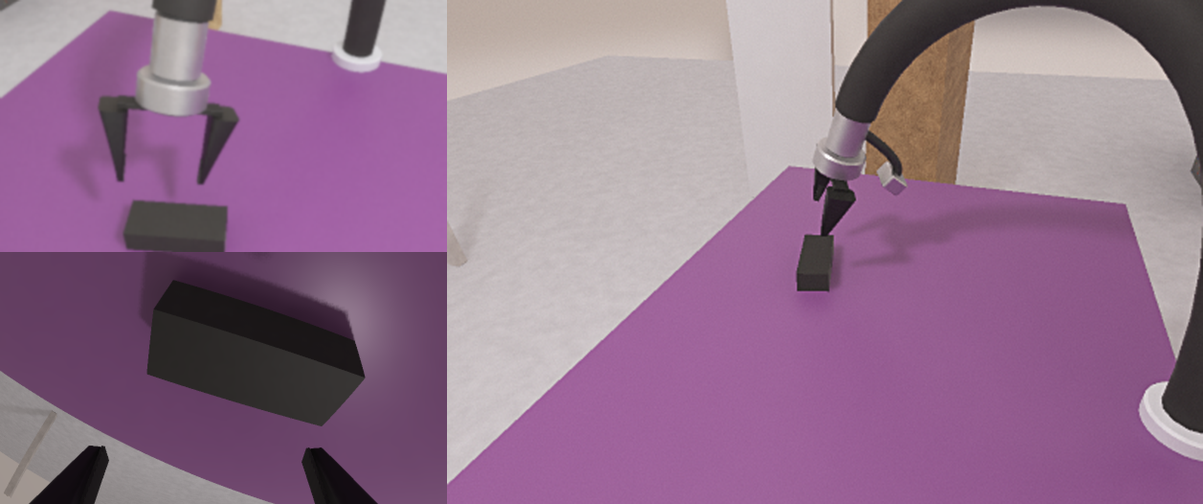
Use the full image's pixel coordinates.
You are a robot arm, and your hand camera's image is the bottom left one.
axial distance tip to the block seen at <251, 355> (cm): 5
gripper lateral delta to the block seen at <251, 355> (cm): 2 right
